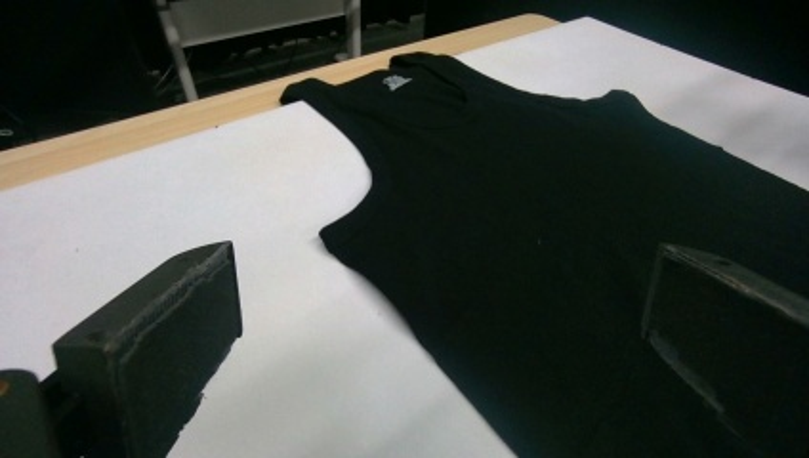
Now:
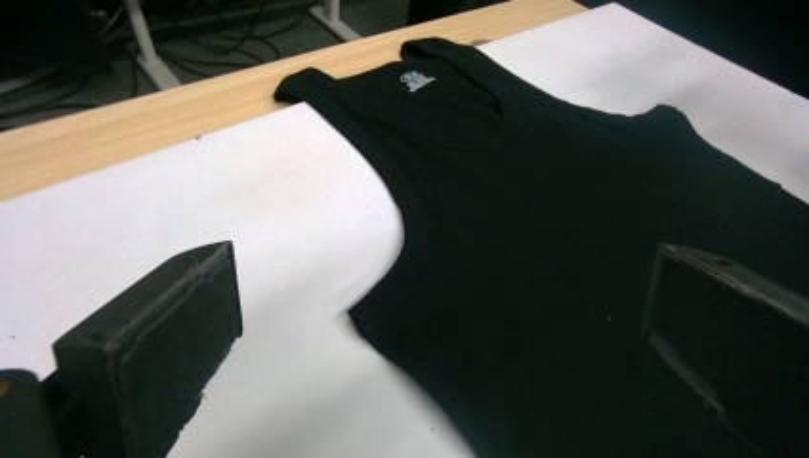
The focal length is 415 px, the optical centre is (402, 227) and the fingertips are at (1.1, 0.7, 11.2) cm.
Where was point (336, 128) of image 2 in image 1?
[326, 117]
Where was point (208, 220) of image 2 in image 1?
[220, 180]
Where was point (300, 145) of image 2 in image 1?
[295, 129]
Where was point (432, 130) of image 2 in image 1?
[405, 116]
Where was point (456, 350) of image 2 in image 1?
[406, 260]
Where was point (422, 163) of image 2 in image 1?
[393, 138]
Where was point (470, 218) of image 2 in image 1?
[429, 174]
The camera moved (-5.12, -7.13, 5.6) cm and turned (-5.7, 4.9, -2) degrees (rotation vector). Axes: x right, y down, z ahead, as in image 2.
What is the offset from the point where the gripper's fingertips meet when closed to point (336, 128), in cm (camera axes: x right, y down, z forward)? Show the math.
Match in image 1: (326, 117)
Lens distortion: small
With the camera's turn undone = (326, 117) rotated by (5.7, -4.9, 2) degrees = (290, 65)
Parallax in y = 65 - 128 = -63 px
Pixels from centre = 65 - 227 = -162 px
Depth = (focal length * move down - pixels from centre * move ahead) / parallax = (415 * (-7.13) - (-162) * 5.6) / (-63) = (-2958.95 - (-907.2)) / (-63) = -2051.75 / (-63) = 32.6 cm
Right of the camera = (x - centre x) * depth / focal length = (336 - 402) * 32.6 / 415 = -5.2 cm
Down from the camera = (y - centre y) * depth / focal length = (128 - 227) * 32.6 / 415 = -7.8 cm
Offset = (right, down, depth) - fingertips = (-5.2, -7.8, 32.6) - (1.1, 0.7, 11.2) = (-6.3, -8.5, 21.4) cm
Between the fingers? no
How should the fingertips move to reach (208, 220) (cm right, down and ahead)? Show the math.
Match in image 1: (220, 180)
Lens distortion: small
With the camera's turn undone = (220, 180) rotated by (5.7, -4.9, 2) degrees = (175, 127)
Parallax in y = 127 - 220 = -93 px
Pixels from centre = 127 - 227 = -100 px
Depth = (focal length * move down - pixels from centre * move ahead) / parallax = (415 * (-7.13) - (-100) * 5.6) / (-93) = (-2958.95 - (-560)) / (-93) = -2398.95 / (-93) = 25.8 cm
Right of the camera = (x - centre x) * depth / focal length = (208 - 402) * 25.8 / 415 = -12.1 cm
Down from the camera = (y - centre y) * depth / focal length = (220 - 227) * 25.8 / 415 = -0.4 cm
Offset = (right, down, depth) - fingertips = (-12.1, -0.4, 25.8) - (1.1, 0.7, 11.2) = (-13.2, -1.1, 14.6) cm
Between the fingers? no
